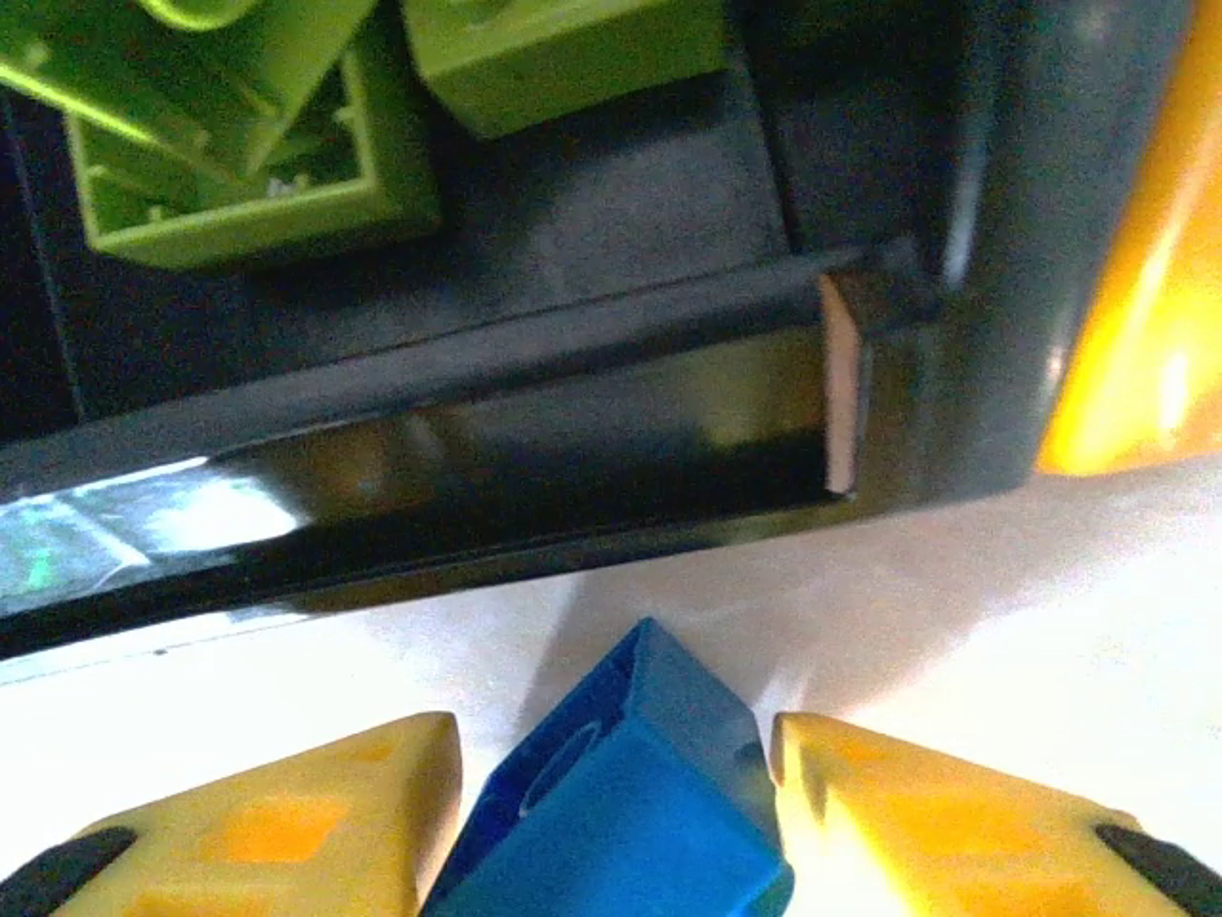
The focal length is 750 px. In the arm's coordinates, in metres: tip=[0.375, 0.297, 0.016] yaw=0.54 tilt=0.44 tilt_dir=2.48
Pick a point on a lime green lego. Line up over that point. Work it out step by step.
Lime green lego: pixel (510, 65)
Going straight down, the gripper lands at: (616, 750)
Offset right in the image ≈ -0.008 m
Offset up in the image ≈ 0.077 m
Image right, in the arm's axes = (cos(yaw), sin(yaw)) = (cos(0.54), sin(0.54)) = (0.858, 0.514)
Image up, in the arm's axes = (-sin(yaw), cos(yaw)) = (-0.514, 0.858)
Move = offset right * image right + offset up * image up = -0.008 * (0.858, 0.514) + 0.077 * (-0.514, 0.858) = (-0.046, 0.062) m
Goal = tip + move = (0.375, 0.297) + (-0.046, 0.062) = (0.329, 0.359) m
Distance to move = sqrt((-0.046)^2 + 0.062^2) = 0.077 m
Lined up to begin with (within 0.02 m)? 0.077 >= 0.02, so no
